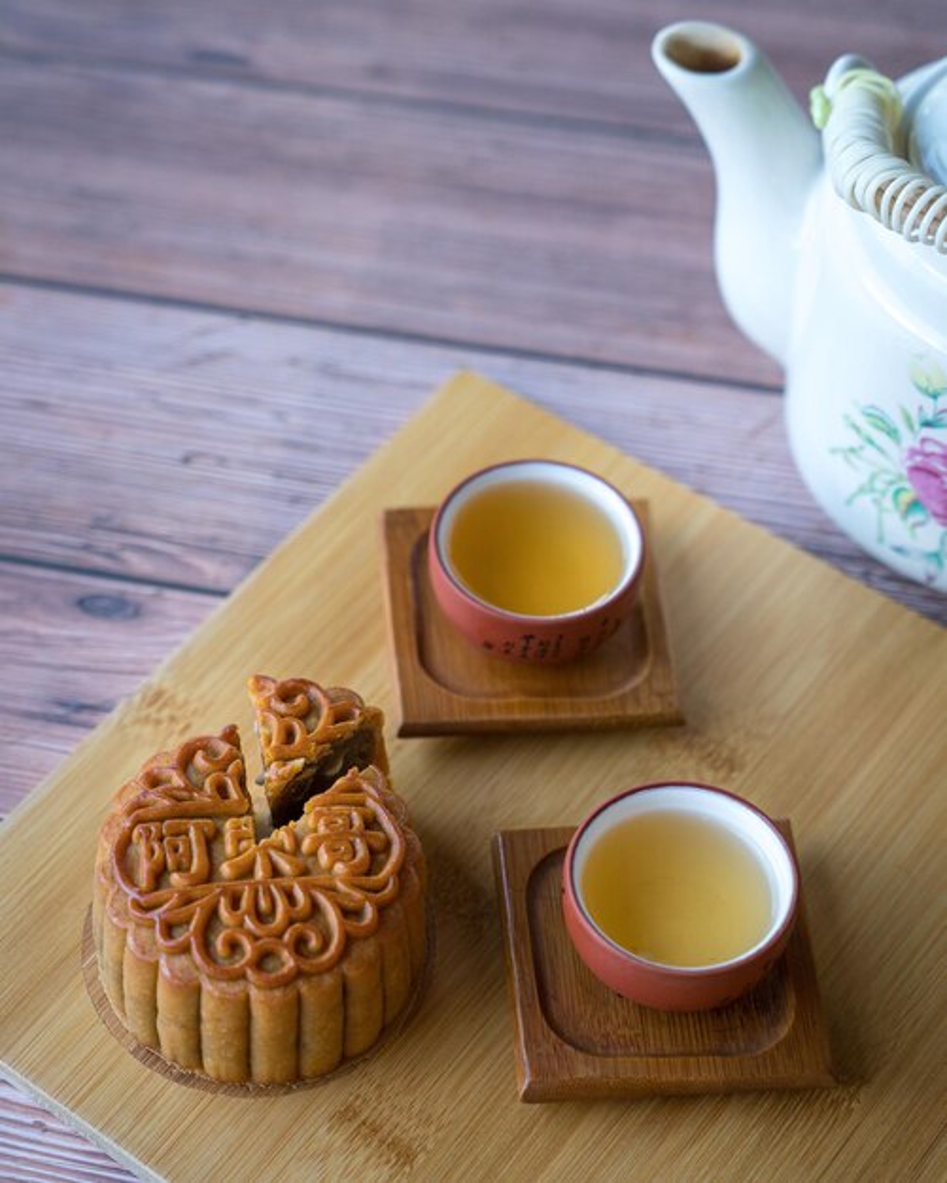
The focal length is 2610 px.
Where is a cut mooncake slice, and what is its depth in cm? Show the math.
Location: (310, 739)
Edges: (267, 800), (350, 690)
Apparent size = √((350 − 267)² + (800 − 690)²) = 138 px
True size ≈ 3.4 cm
Distance = focal length × true size / apparent size = 2610 × 3.4 / 138 = 64.3 cm
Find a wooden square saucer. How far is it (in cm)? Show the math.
Location: (626, 1030)
Edges: (505, 947), (830, 1083)
Apparent size = √((830 − 505)² + (1083 − 947)²) = 352 px
True size ≈ 8.6 cm
Distance = focal length × true size / apparent size = 2610 × 8.6 / 352 = 63.8 cm
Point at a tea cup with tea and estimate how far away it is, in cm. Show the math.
Location: (535, 560)
Edges: (430, 547), (639, 573)
Apparent size = √((639 − 430)² + (573 − 547)²) = 211 px
True size ≈ 5.7 cm
Distance = focal length × true size / apparent size = 2610 × 5.7 / 211 = 70.5 cm
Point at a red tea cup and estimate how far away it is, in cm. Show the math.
Location: (683, 977)
Edges: (628, 996), (741, 798)
Apparent size = √((741 − 628)² + (996 − 798)²) = 228 px
True size ≈ 5.5 cm
Distance = focal length × true size / apparent size = 2610 × 5.5 / 228 = 63.0 cm
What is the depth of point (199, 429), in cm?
79.9
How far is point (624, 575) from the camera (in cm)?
69.7
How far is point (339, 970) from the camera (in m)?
0.616
